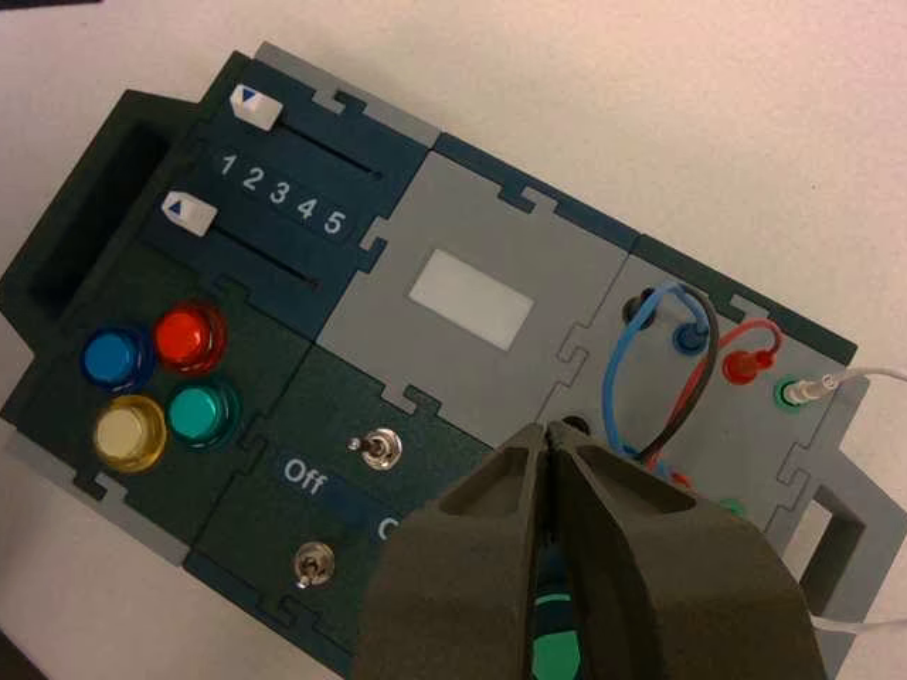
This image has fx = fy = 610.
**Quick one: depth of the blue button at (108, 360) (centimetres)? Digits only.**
25.5

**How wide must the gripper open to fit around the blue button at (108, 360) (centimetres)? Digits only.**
2.2

